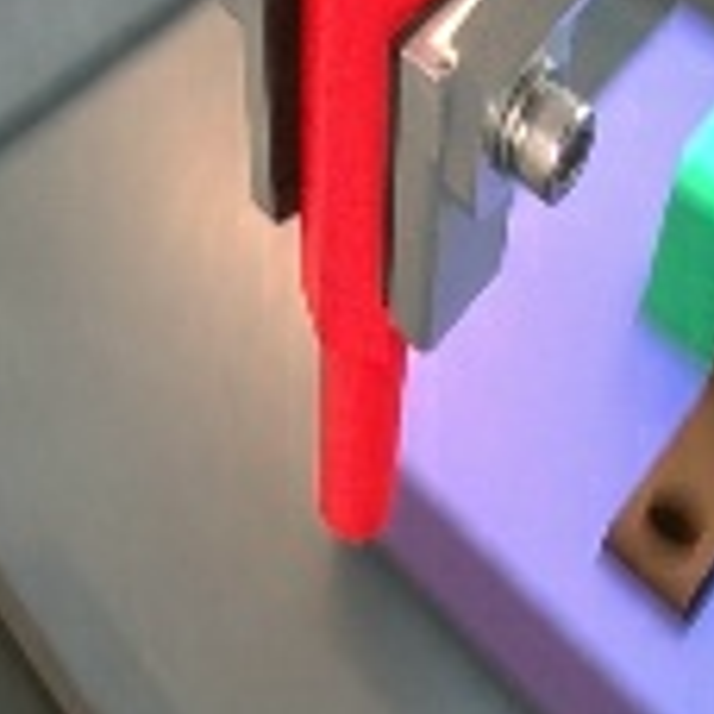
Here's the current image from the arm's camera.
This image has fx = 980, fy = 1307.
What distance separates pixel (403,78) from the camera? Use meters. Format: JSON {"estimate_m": 0.120}
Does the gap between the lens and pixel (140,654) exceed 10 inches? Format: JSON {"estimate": true}
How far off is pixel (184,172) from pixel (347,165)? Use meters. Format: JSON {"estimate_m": 0.364}
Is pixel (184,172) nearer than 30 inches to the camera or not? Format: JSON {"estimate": true}
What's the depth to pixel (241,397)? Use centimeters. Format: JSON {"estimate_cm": 41.9}
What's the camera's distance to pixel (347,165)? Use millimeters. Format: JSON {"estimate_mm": 137}
